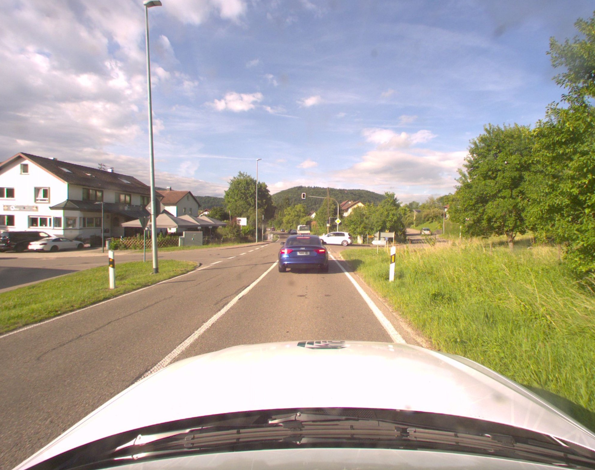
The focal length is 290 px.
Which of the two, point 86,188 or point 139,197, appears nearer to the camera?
point 86,188

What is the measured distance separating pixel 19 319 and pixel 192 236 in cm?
2669

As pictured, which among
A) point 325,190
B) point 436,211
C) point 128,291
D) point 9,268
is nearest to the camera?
point 128,291

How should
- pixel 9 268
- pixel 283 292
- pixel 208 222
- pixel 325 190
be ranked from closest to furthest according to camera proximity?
1. pixel 283 292
2. pixel 9 268
3. pixel 208 222
4. pixel 325 190

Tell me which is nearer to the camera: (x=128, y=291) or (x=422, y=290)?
(x=422, y=290)

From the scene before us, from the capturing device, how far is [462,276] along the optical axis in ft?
22.9

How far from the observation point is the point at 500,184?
15539 millimetres

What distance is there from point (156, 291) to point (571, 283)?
419 inches

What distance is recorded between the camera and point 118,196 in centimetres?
4063

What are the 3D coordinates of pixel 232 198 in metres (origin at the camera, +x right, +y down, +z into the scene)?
(-17.11, -9.59, 79.36)

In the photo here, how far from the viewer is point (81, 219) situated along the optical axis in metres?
34.4

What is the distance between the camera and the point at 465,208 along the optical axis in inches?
693

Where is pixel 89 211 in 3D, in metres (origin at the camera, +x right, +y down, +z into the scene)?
(-23.19, -2.62, 34.53)

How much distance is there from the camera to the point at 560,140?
493 cm

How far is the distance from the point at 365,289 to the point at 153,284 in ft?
21.2

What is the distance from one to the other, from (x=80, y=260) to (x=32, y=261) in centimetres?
395

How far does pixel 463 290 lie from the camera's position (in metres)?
6.45

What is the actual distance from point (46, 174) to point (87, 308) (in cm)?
3628

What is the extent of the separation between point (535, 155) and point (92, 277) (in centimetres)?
1638

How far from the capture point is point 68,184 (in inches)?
1303

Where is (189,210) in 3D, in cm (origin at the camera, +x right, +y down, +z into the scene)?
(-2212, -501, 6251)

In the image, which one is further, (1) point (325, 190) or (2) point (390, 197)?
(1) point (325, 190)

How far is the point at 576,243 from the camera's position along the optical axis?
4.47m
